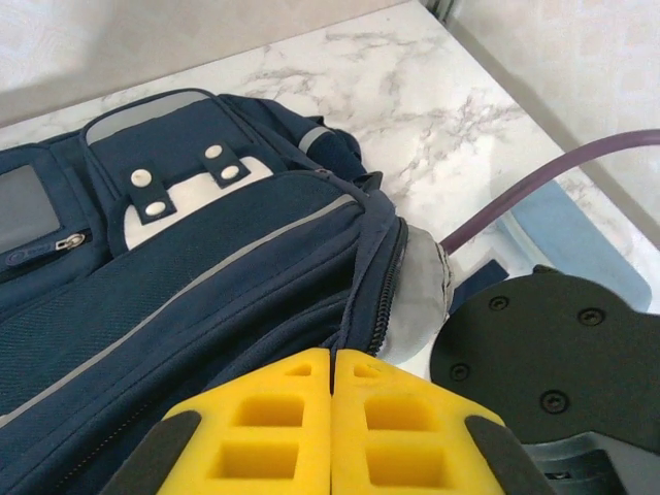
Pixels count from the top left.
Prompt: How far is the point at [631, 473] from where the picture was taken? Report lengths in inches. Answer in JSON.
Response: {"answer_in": 3.5}

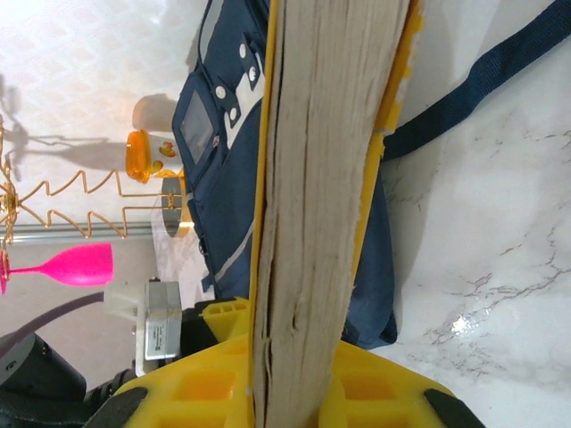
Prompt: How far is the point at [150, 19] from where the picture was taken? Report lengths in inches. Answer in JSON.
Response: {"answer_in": 18.9}

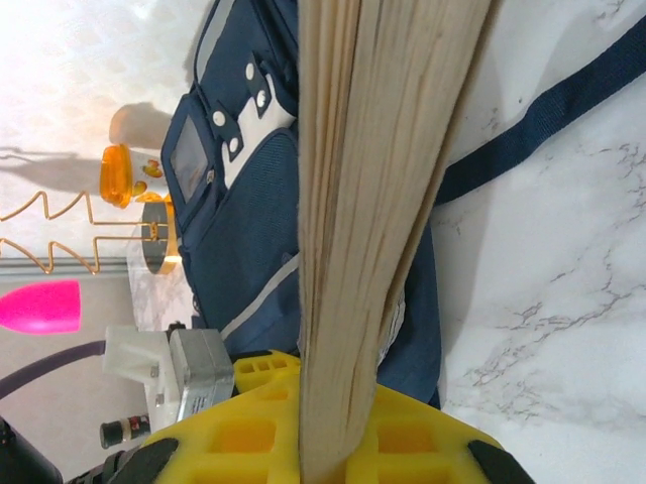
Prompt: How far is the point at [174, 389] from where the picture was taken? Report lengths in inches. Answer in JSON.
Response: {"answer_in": 7.2}

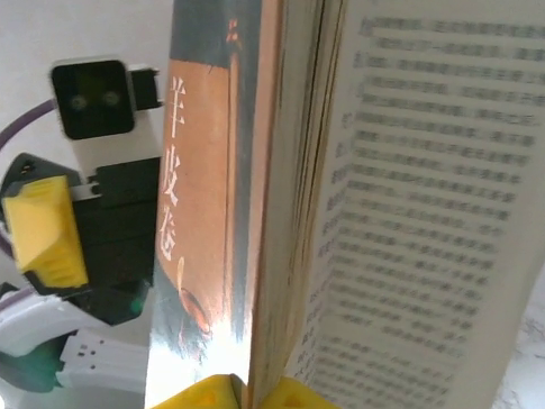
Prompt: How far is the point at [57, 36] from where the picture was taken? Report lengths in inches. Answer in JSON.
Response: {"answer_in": 25.3}

